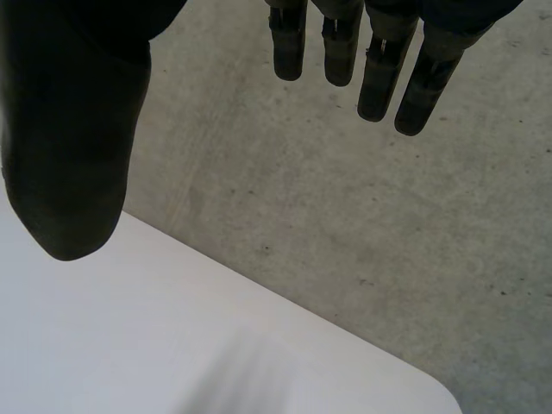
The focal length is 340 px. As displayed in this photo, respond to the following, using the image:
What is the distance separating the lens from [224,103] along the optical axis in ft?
2.24

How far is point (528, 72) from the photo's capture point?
1.859ft

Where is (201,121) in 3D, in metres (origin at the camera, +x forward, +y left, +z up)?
(0.698, 0.147, 0.171)

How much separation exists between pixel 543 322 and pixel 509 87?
0.42 metres

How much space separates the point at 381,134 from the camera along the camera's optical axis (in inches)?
24.75

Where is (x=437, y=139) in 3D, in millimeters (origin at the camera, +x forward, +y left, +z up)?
(610, -297, 117)

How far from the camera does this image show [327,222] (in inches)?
26.42

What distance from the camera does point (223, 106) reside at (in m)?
0.68

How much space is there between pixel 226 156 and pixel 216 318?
31.9 cm

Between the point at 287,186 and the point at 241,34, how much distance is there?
12.24 inches

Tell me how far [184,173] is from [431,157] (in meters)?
0.49

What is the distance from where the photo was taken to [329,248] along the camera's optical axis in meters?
0.68

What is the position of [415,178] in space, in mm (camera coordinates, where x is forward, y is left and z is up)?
(626, -263, 48)

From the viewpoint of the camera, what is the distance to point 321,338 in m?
0.63

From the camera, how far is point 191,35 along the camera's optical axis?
679mm

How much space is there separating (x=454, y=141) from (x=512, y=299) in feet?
1.02

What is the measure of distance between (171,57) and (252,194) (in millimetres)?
327

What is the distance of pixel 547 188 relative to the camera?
0.58m
